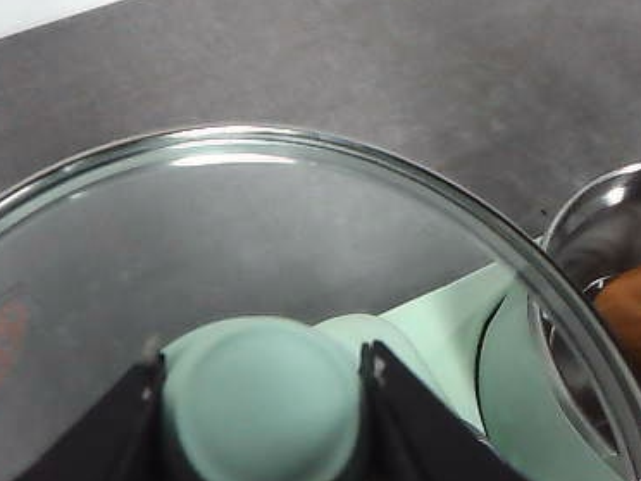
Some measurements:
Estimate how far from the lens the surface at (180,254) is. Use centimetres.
17.2 centimetres
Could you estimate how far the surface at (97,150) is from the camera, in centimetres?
17.1 centimetres
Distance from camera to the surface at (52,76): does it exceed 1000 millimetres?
No
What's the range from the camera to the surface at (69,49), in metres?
0.531 metres
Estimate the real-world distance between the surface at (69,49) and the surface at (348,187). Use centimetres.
41.2 centimetres
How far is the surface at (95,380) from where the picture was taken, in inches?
6.2 inches
